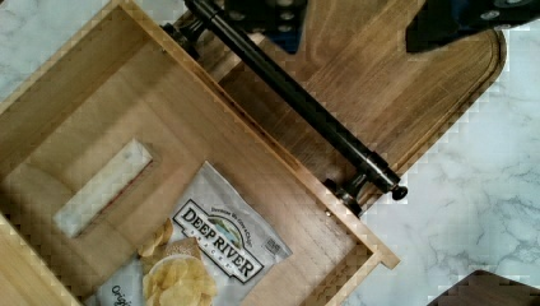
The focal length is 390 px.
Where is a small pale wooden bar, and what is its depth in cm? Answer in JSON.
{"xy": [101, 188], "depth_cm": 40.3}
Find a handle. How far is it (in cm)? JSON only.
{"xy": [299, 106], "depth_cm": 38.2}
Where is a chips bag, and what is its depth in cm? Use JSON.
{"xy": [217, 249], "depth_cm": 38.7}
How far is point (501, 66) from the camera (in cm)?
44.8
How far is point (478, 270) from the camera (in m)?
0.43
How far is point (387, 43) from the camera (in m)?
0.46
